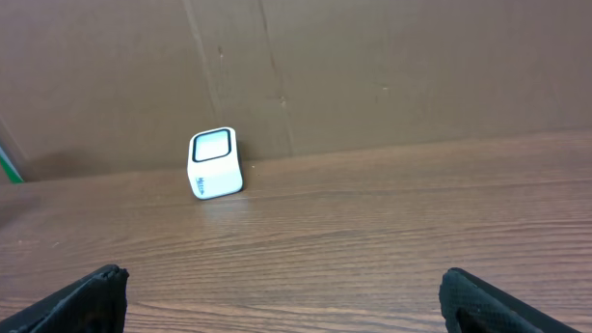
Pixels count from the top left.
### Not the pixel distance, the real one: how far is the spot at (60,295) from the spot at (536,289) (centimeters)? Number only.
35

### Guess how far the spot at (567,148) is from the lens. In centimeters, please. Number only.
48

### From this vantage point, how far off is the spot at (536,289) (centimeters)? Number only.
28

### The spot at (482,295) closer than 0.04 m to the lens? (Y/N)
N

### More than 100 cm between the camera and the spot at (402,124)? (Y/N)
N

